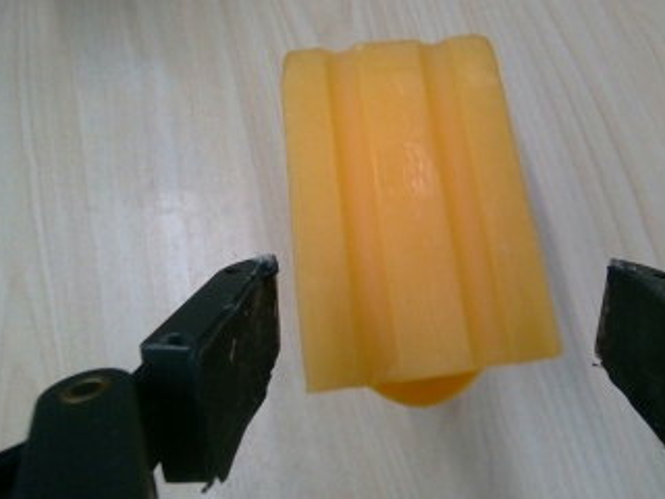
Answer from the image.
What is the longest dimension of the ridged orange-yellow block?

11.9 centimeters.

Set the gripper width for the ridged orange-yellow block: how wide is it?

7.0 centimeters.

Distance of the ridged orange-yellow block from the lens?

12.8 centimeters.

